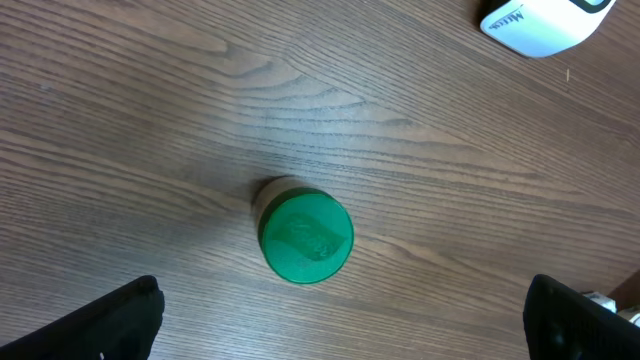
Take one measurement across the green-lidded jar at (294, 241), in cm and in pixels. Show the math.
Actual size ≈ 6.4 cm
Edge pixels: (277, 273), (322, 191)
Apparent size = √((322 - 277)² + (273 - 191)²) = 94 px
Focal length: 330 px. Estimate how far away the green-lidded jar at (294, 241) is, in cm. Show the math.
Depth = focal length × actual size / apparent size = 330 × 6.4 / 94 = 22.5 cm
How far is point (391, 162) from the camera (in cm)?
32.6
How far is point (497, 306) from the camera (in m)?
0.390
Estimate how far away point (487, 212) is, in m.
0.366
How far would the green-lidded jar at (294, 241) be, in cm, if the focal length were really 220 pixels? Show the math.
Depth = focal length × actual size / apparent size = 220 × 6.4 / 94 = 15.0 cm
